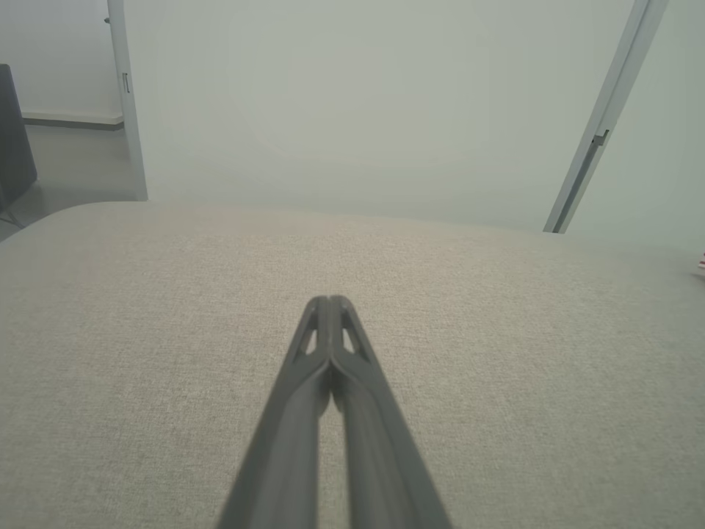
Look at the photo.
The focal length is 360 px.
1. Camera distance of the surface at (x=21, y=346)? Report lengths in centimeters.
It's roughly 23.7 cm from the lens.
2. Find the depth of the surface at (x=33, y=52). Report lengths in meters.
About 2.266 m from the camera.
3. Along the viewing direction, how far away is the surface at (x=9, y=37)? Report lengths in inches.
Close to 86.9 in.
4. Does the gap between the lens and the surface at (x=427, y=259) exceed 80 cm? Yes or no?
No.
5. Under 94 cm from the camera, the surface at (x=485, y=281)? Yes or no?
Yes.
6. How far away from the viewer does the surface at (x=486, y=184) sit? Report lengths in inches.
It's 33.9 in away.
